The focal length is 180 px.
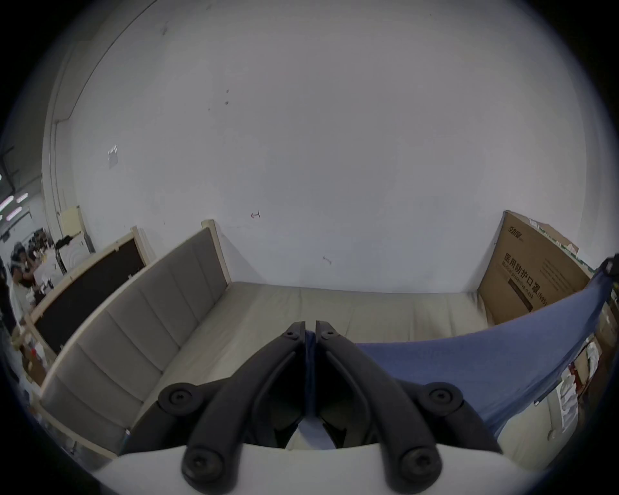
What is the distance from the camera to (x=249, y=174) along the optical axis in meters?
0.745

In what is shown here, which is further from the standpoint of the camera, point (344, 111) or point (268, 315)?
point (268, 315)

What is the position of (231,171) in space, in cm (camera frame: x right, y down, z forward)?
(-35.8, -35.5, 75.0)

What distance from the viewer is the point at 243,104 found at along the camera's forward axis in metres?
0.597

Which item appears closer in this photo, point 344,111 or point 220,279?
point 344,111

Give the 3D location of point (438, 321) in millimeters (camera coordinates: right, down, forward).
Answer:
(585, 333, 654)

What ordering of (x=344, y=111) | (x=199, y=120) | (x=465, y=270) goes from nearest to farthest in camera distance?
(x=344, y=111) < (x=199, y=120) < (x=465, y=270)

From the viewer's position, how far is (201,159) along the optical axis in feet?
2.431

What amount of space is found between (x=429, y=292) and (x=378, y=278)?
32.2 centimetres

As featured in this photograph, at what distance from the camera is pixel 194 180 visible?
2.625 ft

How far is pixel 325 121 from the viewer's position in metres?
0.597

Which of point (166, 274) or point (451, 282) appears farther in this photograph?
point (451, 282)

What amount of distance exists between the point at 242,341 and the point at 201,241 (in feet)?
1.619

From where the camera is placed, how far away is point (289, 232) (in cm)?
84.0

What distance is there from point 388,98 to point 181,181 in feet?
3.545

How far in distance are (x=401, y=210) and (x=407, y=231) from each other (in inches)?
4.11

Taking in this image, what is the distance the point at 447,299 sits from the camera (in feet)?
2.496

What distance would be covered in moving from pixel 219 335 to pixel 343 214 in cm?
75.3

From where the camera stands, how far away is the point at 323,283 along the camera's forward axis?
3.052ft

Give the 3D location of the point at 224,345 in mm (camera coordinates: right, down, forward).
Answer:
(-347, 397, 632)

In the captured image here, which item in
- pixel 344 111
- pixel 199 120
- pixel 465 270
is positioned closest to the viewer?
pixel 344 111

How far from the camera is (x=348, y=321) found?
2.401ft

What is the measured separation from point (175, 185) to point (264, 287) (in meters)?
0.793
